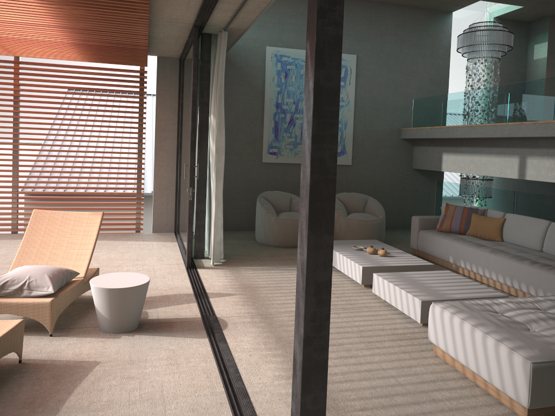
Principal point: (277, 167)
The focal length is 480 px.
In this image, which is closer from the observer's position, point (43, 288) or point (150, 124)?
point (43, 288)

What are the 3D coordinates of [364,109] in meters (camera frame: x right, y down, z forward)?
(1.64, -1.10, 9.04)

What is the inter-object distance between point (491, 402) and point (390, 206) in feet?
21.1

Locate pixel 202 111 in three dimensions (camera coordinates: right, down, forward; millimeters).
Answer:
(-968, -735, 6222)

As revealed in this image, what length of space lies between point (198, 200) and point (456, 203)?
504cm

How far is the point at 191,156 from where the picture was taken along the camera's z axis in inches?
226

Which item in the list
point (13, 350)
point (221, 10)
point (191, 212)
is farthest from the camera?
point (191, 212)

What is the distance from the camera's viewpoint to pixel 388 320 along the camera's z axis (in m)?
4.29

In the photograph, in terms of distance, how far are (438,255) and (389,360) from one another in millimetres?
3261

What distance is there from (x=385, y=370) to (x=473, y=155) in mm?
5178

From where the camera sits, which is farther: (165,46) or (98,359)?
(165,46)

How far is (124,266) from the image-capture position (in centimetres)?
586

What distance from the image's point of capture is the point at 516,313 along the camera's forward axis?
3407mm

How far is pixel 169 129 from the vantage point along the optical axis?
8100mm

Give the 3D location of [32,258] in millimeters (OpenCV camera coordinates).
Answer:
(-2268, 837, 4439)

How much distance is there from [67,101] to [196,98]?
10.3 m

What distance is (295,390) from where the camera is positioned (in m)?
2.13

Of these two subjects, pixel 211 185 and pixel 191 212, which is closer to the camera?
pixel 191 212

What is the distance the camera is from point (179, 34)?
20.8ft

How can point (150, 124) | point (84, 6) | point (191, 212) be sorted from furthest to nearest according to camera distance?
1. point (150, 124)
2. point (191, 212)
3. point (84, 6)

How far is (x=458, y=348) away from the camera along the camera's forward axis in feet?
10.7

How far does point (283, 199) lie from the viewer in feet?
25.6

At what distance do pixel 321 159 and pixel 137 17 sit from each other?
11.4 feet
